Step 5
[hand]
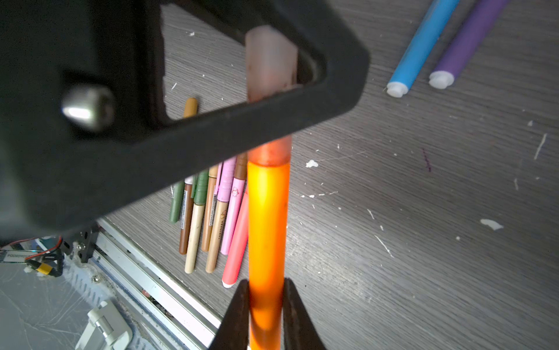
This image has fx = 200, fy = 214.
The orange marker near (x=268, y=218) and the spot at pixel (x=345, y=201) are 122 millimetres apart.
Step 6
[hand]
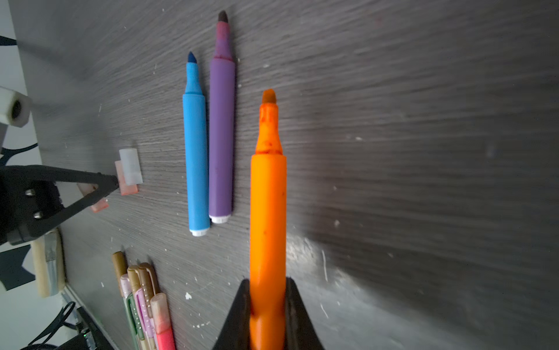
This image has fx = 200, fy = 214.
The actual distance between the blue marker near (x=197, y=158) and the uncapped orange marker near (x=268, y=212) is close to 84 millimetres.
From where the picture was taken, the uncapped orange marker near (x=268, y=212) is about 76 millimetres away.
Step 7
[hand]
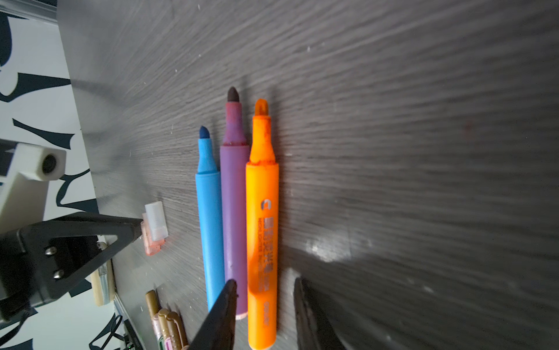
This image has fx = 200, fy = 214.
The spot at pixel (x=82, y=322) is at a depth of 610 millimetres.
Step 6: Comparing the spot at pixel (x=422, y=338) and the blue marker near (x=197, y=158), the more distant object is the blue marker near (x=197, y=158).
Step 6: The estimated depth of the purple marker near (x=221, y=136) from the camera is 121 millimetres.
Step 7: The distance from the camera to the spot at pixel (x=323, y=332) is 63 millimetres.
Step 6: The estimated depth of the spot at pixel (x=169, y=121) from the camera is 168 millimetres.
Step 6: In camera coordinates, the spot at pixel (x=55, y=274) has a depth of 496 millimetres.
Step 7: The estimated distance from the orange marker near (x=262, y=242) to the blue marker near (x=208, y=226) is 46 millimetres.
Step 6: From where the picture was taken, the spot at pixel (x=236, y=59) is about 121 millimetres away.
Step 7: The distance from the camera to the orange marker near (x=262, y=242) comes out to 90 millimetres.
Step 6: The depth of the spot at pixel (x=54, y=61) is 320 millimetres.
